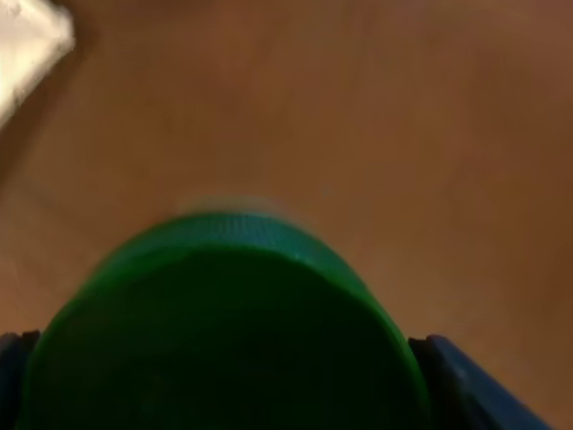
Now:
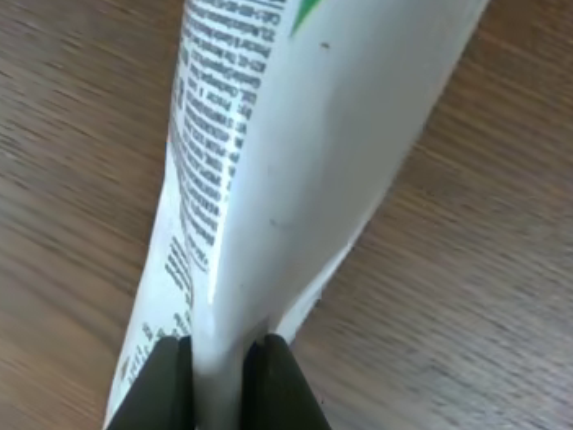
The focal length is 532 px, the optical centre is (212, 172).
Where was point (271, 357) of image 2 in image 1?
on the gripper
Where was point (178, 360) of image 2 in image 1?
on the gripper
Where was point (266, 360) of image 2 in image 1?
on the gripper
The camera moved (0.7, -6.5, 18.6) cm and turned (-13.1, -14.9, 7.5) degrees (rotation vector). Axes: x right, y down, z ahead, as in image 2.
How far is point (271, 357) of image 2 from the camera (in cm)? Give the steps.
Match in image 1: it moves with the camera, so can't triangulate
Depth ≈ 8.1 cm
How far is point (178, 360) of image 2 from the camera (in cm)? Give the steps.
Match in image 1: it moves with the camera, so can't triangulate
Depth ≈ 8.1 cm
